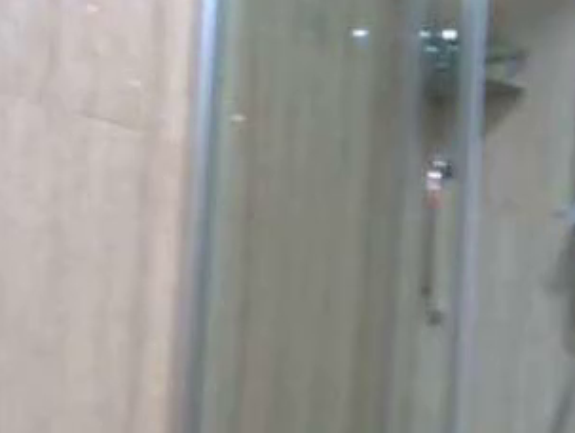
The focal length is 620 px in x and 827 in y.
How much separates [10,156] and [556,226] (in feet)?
4.049

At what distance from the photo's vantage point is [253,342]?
1001 mm

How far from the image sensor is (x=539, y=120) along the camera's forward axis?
1599mm

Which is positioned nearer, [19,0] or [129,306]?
[19,0]

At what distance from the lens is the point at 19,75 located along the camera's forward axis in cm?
84.3

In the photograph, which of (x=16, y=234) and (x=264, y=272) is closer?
(x=16, y=234)

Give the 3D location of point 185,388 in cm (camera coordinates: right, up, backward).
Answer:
(-17.8, -22.2, -103.8)

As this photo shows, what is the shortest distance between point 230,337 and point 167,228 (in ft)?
0.578

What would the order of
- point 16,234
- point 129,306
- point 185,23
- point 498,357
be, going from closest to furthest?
point 16,234 → point 129,306 → point 185,23 → point 498,357

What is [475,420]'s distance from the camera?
156.2 cm

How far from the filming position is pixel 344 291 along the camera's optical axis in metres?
0.911

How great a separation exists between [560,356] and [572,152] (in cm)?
35.0

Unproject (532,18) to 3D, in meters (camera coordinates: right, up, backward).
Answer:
(0.577, 0.354, -1.636)

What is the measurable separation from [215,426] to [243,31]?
0.519 m

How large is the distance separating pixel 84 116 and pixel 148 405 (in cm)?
37.7

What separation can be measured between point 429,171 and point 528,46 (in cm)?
90.3

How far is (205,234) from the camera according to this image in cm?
107.4

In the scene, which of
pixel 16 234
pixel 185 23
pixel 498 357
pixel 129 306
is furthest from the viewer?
pixel 498 357

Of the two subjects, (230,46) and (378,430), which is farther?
(230,46)

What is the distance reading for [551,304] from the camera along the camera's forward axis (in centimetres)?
152.8

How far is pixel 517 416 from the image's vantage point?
1.539 meters

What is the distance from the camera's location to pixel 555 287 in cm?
153.1

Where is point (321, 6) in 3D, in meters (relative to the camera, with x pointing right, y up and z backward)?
(0.047, 0.246, -1.017)
